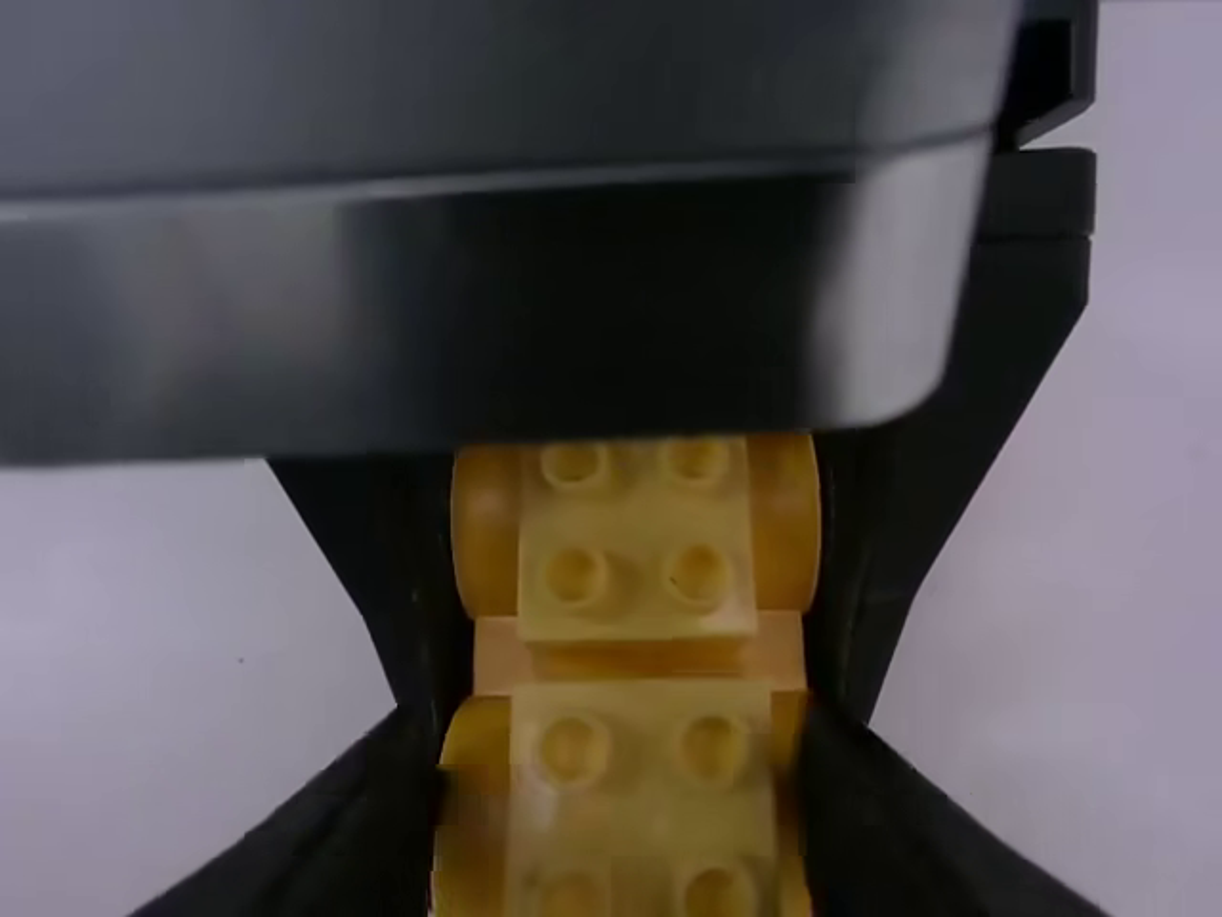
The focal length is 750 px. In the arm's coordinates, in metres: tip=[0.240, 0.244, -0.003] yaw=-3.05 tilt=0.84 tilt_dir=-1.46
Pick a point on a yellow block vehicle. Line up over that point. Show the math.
Yellow block vehicle: at (638, 658)
Going straight down, the gripper lands at: (618, 742)
Offset right in the image ~ 0.003 m
Offset up in the image ~ 0.010 m
Image right, in the arm's axes = (cos(yaw), sin(yaw)) = (cos(-3.05), sin(-3.05)) = (-0.996, -0.091)
Image up, in the arm's axes = (-sin(yaw), cos(yaw)) = (0.091, -0.996)
Move = offset right * image right + offset up * image up = 0.003 * (-0.996, -0.091) + 0.010 * (0.091, -0.996) = (-0.002, -0.010) m
Target = tip + move = (0.240, 0.244) + (-0.002, -0.010) = (0.238, 0.234) m
Length of the move = sqrt((-0.002)**2 + (-0.010)**2) = 0.010 m
Lined up already (within 0.02 m)? 0.010 < 0.02, so yes
